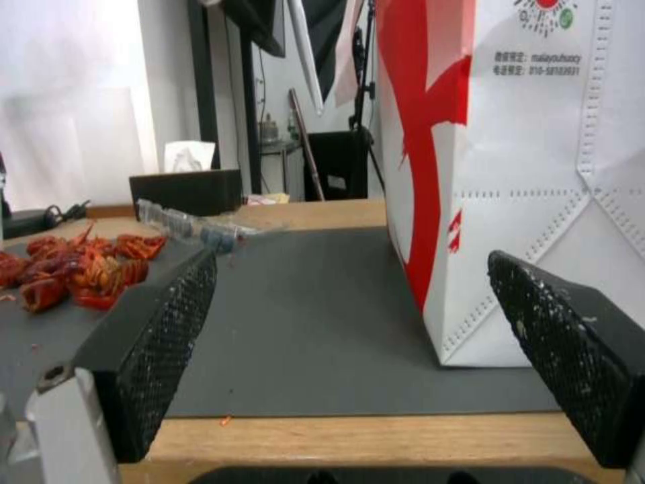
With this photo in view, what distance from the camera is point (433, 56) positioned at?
0.229 metres

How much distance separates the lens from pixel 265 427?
0.202m

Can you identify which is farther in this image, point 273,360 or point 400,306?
point 400,306

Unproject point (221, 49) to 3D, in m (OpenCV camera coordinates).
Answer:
(-0.363, -0.503, 1.129)

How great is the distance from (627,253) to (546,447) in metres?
0.117

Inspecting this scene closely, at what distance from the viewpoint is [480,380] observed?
0.220 metres

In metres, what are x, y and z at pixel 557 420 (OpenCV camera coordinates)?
(0.135, 0.078, 0.187)

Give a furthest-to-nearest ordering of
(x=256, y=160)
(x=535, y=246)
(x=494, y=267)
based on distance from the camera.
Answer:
(x=256, y=160) → (x=535, y=246) → (x=494, y=267)

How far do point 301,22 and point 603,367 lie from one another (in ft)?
4.376

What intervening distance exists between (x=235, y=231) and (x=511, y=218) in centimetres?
42.6

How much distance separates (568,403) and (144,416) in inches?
4.30

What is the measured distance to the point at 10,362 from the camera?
0.281 m

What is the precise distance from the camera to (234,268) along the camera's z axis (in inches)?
17.69

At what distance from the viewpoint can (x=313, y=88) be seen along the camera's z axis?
4.188ft

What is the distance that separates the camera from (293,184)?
2327mm

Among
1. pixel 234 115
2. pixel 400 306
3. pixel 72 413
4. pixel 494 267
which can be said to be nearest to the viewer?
pixel 72 413

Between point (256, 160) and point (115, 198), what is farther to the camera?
point (256, 160)

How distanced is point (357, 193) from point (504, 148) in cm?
232.4

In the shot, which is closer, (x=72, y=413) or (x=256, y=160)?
(x=72, y=413)

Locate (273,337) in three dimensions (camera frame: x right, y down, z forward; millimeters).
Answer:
(-46, 65, 291)

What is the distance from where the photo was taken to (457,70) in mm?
201

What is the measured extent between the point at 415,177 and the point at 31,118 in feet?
3.356

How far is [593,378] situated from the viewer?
0.076 m
